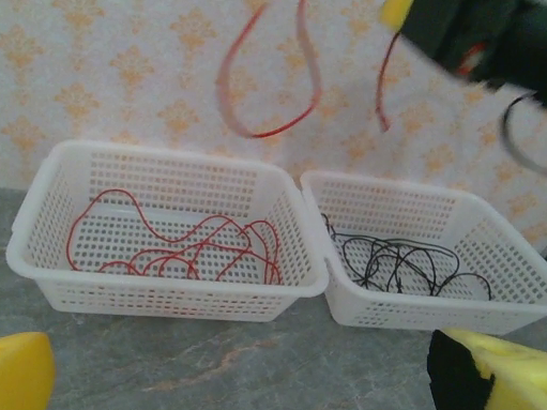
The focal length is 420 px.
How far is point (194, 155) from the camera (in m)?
0.637
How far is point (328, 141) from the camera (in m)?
0.657
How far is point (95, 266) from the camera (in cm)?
54.9
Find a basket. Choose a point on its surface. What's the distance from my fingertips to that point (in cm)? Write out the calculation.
Where the fingertips would meet: at (238, 351), depth ≈ 9.4 cm
Basket: at (180, 188), depth ≈ 65.5 cm
Forward = object depth − fingertip depth = 65.5 − 9.4 = 56.1 cm
Right of the fingertips ≈ -8.4 cm
Down from the fingertips ≈ -4.5 cm
Total distance = √(forward² + right² + down²) = √(56.1² + (-8.4)² + (-4.5)²) = 56.9 cm
